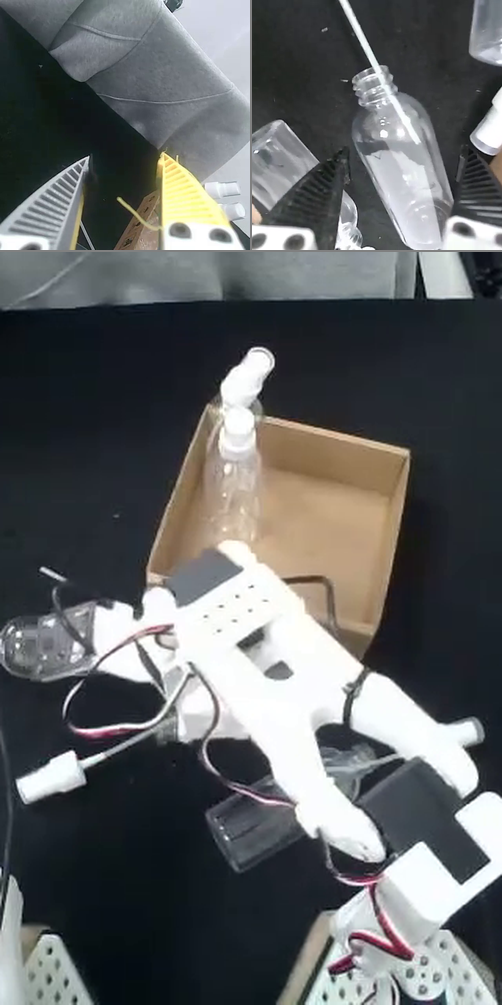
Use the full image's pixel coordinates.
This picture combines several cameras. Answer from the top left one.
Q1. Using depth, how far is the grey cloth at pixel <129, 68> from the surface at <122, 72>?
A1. A string stretched from the grey cloth at pixel <129, 68> to the surface at <122, 72> would measure 1.9 centimetres.

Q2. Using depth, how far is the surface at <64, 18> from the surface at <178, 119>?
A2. A string stretched from the surface at <64, 18> to the surface at <178, 119> would measure 27.5 centimetres.

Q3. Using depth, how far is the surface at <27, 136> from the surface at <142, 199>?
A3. A string stretched from the surface at <27, 136> to the surface at <142, 199> would measure 20.8 centimetres.

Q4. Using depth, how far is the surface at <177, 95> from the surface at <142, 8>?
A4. A string stretched from the surface at <177, 95> to the surface at <142, 8> would measure 16.5 centimetres.

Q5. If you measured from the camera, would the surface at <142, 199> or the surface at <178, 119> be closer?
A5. In the depth comparison of the surface at <142, 199> and the surface at <178, 119>, the closer one is the surface at <142, 199>.

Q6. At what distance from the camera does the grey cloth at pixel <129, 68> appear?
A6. The image puts the grey cloth at pixel <129, 68> at a depth of 40.7 centimetres.

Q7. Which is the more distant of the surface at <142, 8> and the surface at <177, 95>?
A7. Ranking the surface at <142, 8> and the surface at <177, 95> by depth, the farther comes out as the surface at <177, 95>.

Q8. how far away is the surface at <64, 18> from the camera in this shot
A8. Relative to the camera, the surface at <64, 18> sits at a depth of 38.3 centimetres.

